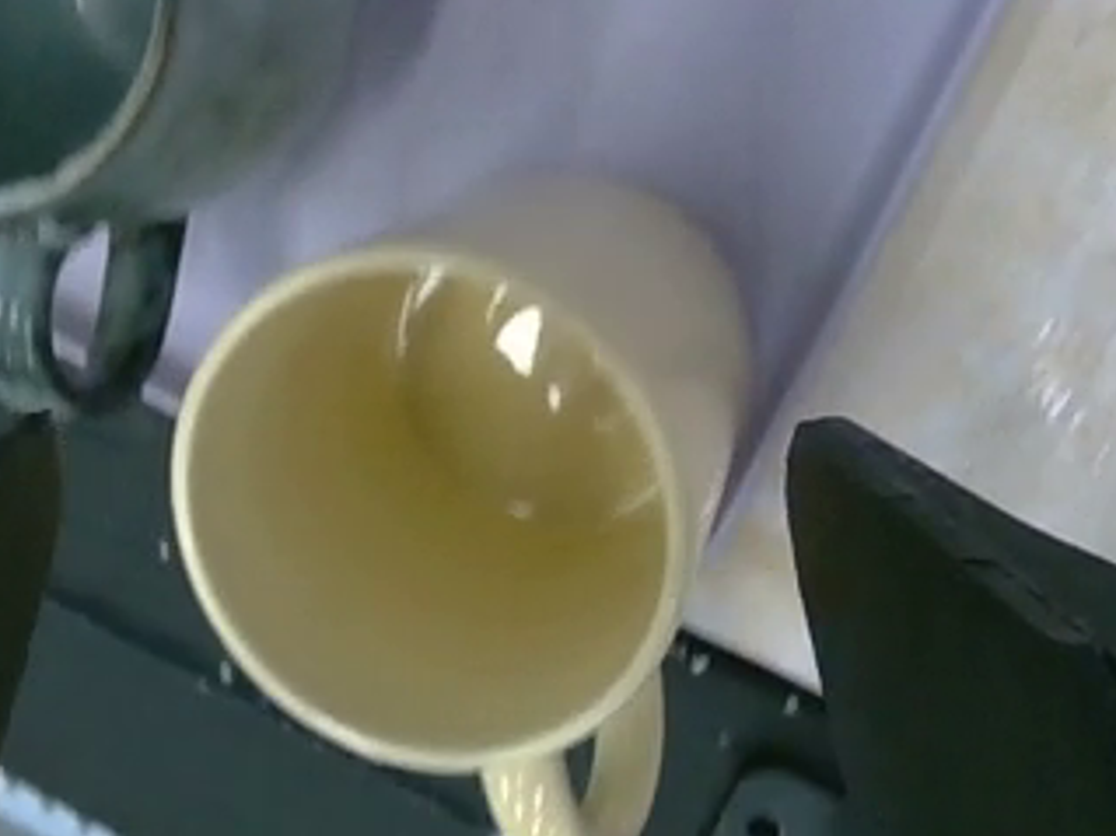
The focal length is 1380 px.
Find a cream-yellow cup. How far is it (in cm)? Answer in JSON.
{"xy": [453, 445], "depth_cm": 29.7}
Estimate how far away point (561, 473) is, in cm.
29.1
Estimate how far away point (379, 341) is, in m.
0.284
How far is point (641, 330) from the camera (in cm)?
19.9
